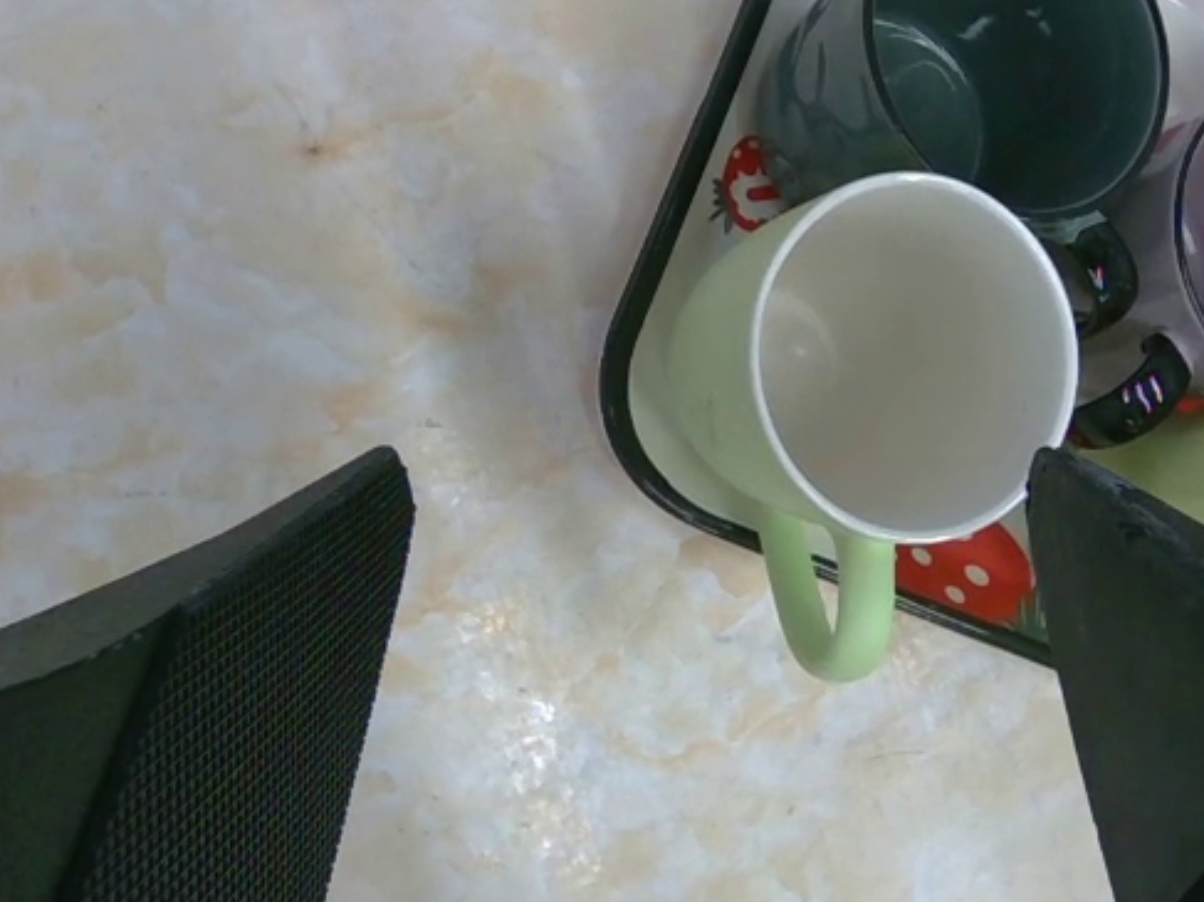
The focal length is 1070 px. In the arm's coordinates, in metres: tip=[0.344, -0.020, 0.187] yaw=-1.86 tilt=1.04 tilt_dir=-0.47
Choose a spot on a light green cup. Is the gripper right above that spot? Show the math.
Light green cup: pixel (871, 337)
Spot straight below the gripper: (544, 485)
Offset right in the picture: about 0.086 m
Offset up in the picture: about 0.042 m
Picture right, in the arm's axes = (cos(yaw), sin(yaw)) = (cos(-1.86), sin(-1.86)) = (-0.285, -0.958)
Picture up, in the arm's axes = (-sin(yaw), cos(yaw)) = (0.958, -0.285)
Move = offset right * picture right + offset up * picture up = 0.086 * (-0.285, -0.958) + 0.042 * (0.958, -0.285) = (0.016, -0.094) m
New position = tip + move = (0.344, -0.020) + (0.016, -0.094) = (0.360, -0.114) m
Length of the move = sqrt(0.016^2 + (-0.094)^2) = 0.095 m
Lined up (within 0.02 m)? 0.095 >= 0.02, so no
